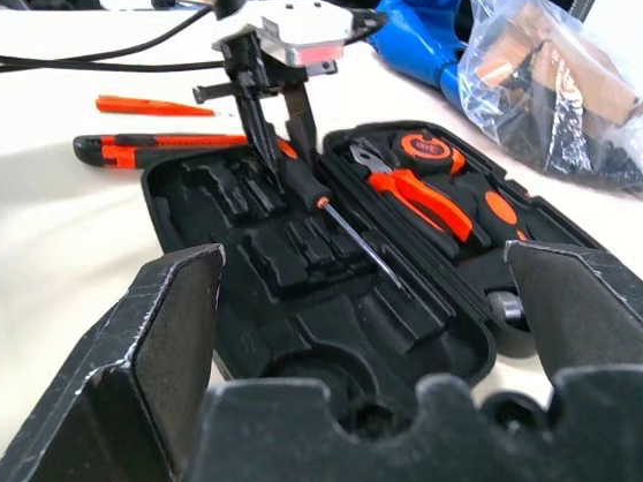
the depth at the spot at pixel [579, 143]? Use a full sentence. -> The spot at pixel [579, 143] sits 46.0 cm from the camera.
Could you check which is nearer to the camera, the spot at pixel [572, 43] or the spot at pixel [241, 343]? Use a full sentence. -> Looking at the spot at pixel [572, 43] and the spot at pixel [241, 343], the camera sits closer to the spot at pixel [241, 343].
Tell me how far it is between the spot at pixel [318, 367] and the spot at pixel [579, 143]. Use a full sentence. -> In the real scene, the spot at pixel [318, 367] and the spot at pixel [579, 143] are separated by 38.5 cm, point to point.
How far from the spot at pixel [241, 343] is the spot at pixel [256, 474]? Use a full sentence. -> A string stretched from the spot at pixel [256, 474] to the spot at pixel [241, 343] would measure 19.9 cm.
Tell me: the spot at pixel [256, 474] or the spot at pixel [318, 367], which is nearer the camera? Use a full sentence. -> In this photo, of the spot at pixel [256, 474] and the spot at pixel [318, 367], the one closer to the camera is the spot at pixel [256, 474].
